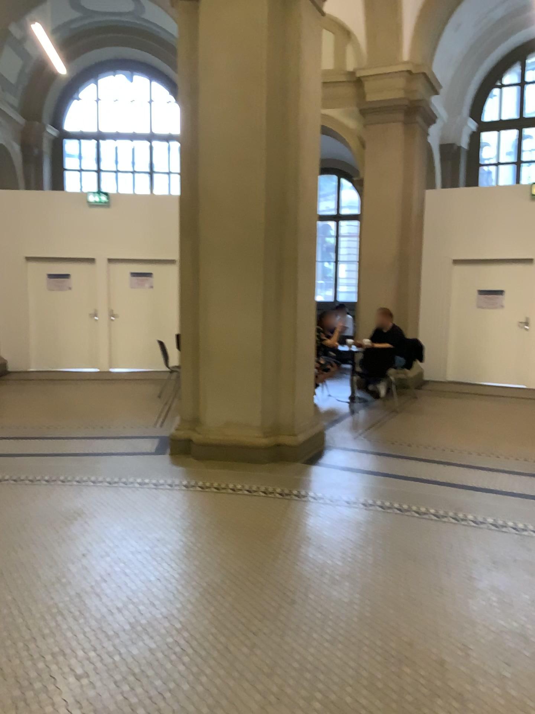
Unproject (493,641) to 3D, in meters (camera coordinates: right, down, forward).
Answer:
(0.98, 1.24, 2.59)

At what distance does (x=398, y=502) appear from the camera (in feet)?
14.0

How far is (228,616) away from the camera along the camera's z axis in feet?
9.07

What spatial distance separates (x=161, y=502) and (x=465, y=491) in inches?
89.2

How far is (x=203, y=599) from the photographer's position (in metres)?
2.90

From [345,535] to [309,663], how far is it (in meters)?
1.29

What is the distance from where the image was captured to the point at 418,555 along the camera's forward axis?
3.43m

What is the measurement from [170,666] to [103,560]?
105cm

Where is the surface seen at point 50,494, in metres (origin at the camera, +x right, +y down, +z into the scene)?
(-1.58, 1.00, 4.32)

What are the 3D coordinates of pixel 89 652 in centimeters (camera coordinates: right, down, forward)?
(-74, 123, 247)

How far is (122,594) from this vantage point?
9.66 feet

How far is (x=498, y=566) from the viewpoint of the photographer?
3305 millimetres

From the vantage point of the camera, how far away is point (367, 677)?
234cm

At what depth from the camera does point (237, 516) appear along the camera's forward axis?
13.0ft

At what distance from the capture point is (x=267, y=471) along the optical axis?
16.2 feet
